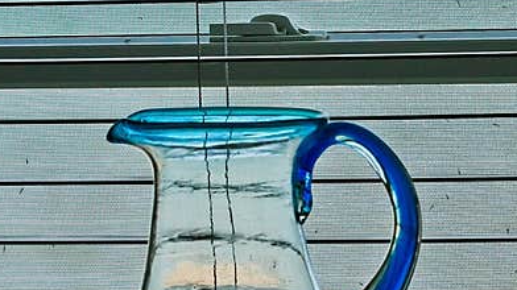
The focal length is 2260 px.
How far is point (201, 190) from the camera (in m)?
1.33
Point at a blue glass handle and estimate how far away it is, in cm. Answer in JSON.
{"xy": [401, 252], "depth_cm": 139.3}
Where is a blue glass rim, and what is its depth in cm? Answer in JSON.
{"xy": [212, 125], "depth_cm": 133.4}
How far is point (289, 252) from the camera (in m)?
1.34
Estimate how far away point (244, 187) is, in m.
1.34
